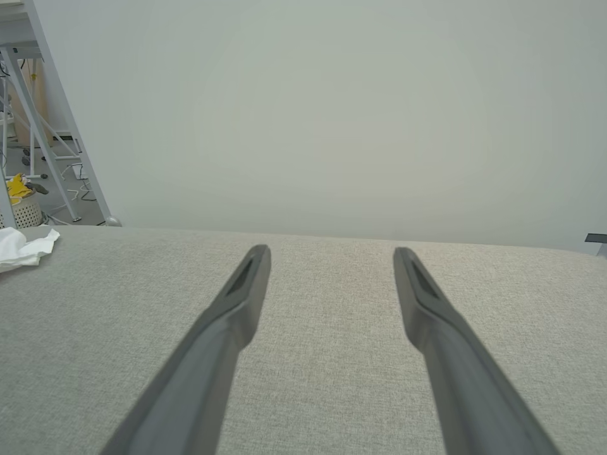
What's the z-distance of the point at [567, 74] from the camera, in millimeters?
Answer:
468 mm
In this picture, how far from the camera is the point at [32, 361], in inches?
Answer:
11.5 in
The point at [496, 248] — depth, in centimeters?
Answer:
45.5 cm
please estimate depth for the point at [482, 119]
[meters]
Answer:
0.531 m
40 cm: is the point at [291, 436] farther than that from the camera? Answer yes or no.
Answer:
No
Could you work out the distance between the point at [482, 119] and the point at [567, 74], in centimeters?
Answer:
14.0 cm
